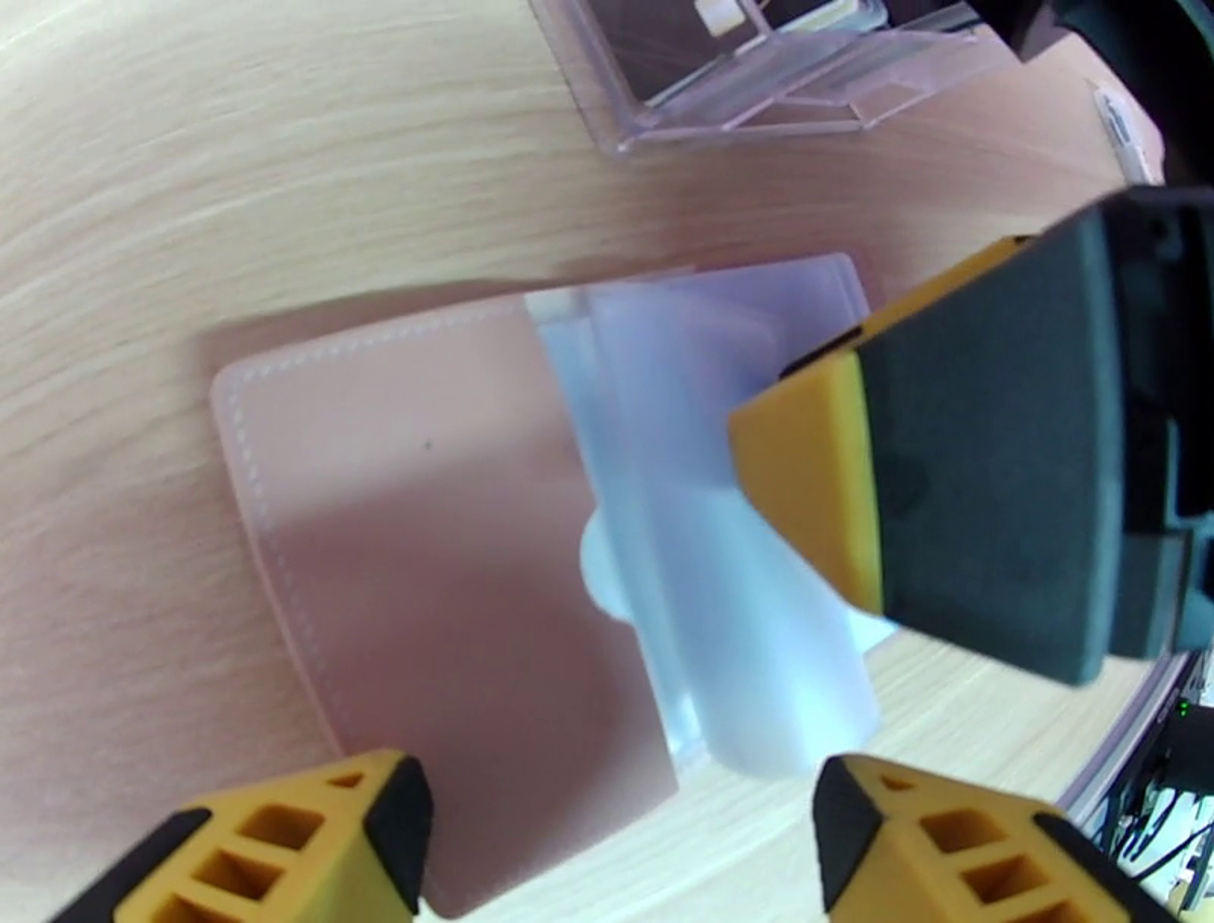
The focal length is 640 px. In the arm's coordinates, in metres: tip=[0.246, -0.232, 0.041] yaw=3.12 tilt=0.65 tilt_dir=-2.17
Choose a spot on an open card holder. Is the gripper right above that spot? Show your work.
Open card holder: pixel (410, 516)
Spot straight below the gripper: (570, 734)
Error right in the picture ≈ -0.028 m
Error up in the picture ≈ 0.041 m
Picture right, in the arm's axes = (cos(yaw), sin(yaw)) = (cos(3.12), sin(3.12)) = (-1.000, 0.022)
Picture up, in the arm's axes = (-sin(yaw), cos(yaw)) = (-0.022, -1.000)
Move = error right × picture right + error up × picture up = -0.028 × (-1.000, 0.022) + 0.041 × (-0.022, -1.000) = (0.027, -0.042) m
New position = tip + move = (0.246, -0.232) + (0.027, -0.042) = (0.273, -0.274) m
Distance to move = √(0.027² + (-0.042)²) = 0.050 m
Lined up (within 0.02 m)? 0.050 ≥ 0.02, so no
